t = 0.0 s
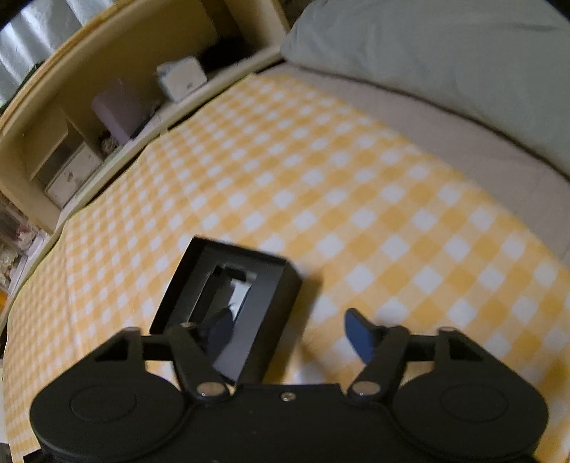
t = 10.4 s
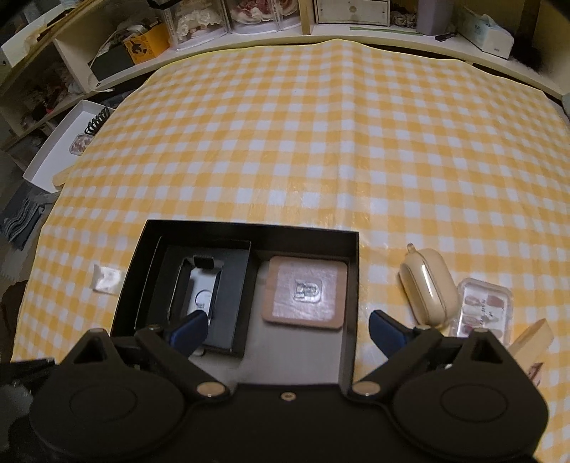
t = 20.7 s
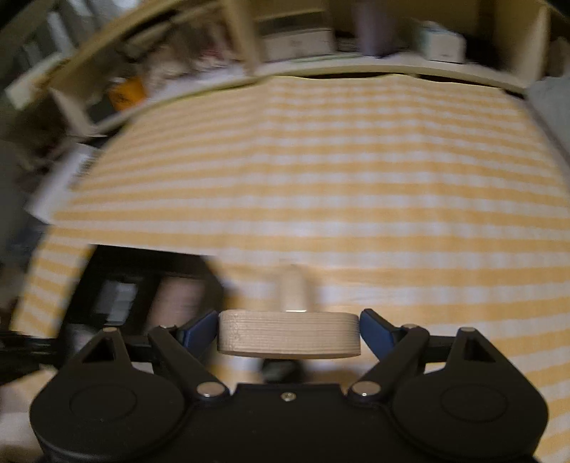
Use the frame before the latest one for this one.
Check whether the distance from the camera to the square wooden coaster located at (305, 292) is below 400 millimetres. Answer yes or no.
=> Yes.
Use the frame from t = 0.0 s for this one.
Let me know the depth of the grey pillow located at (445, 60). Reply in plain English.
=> 223 millimetres, roughly.
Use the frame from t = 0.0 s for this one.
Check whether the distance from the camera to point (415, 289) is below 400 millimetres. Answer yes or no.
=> Yes.
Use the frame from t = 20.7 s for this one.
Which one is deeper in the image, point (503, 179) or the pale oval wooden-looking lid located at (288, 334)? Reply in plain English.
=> Point (503, 179) is farther.
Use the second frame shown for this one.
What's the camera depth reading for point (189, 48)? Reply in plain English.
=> I'd say 468 millimetres.
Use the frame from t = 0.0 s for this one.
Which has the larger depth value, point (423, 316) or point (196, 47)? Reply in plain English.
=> That's point (196, 47).
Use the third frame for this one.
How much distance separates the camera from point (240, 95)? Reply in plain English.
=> Depth: 514 millimetres.
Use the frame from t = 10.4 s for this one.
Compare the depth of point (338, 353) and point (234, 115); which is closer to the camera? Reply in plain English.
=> The closer one is point (338, 353).
